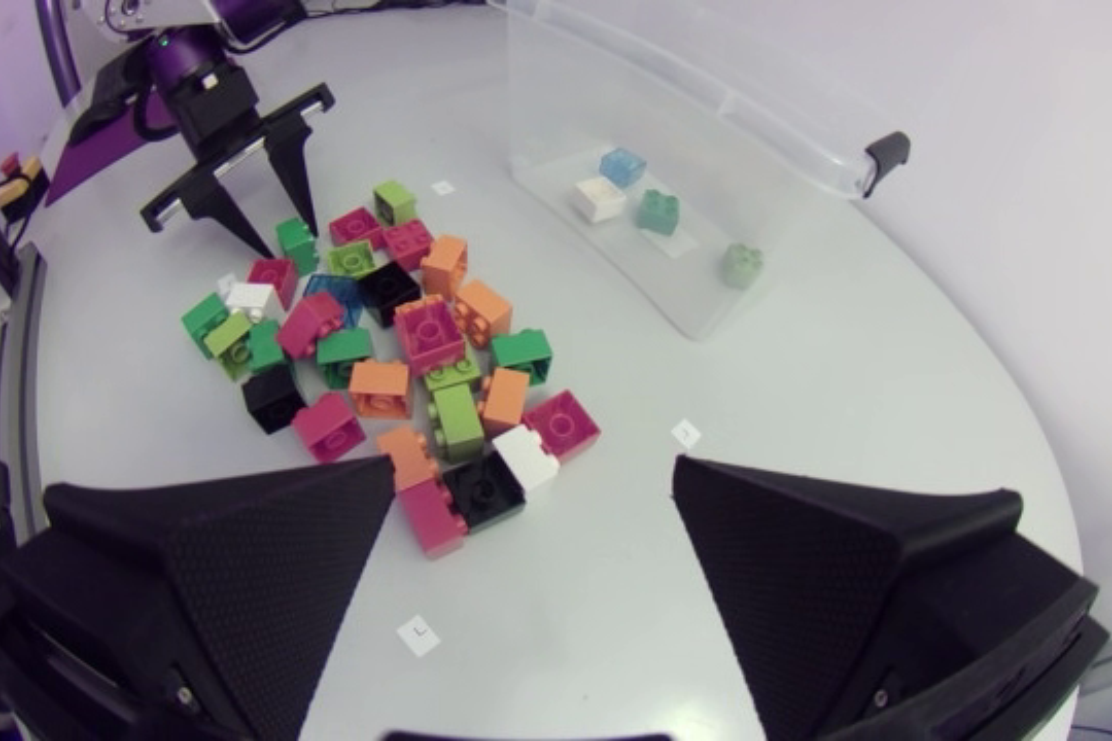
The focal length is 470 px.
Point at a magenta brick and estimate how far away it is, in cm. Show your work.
Location: (561, 420)
Edge pixels: (543, 401), (579, 449)
Apparent size = √((579 − 543)² + (449 − 401)²) = 60 px
Physical size ≈ 3.3 cm
Distance = focal length × physical size / apparent size = 470 × 3.3 / 60 = 25.9 cm
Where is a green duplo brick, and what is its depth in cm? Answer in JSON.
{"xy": [209, 315], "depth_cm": 24.7}
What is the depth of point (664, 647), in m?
0.204
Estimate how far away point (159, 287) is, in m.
0.290
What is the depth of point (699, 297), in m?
0.294
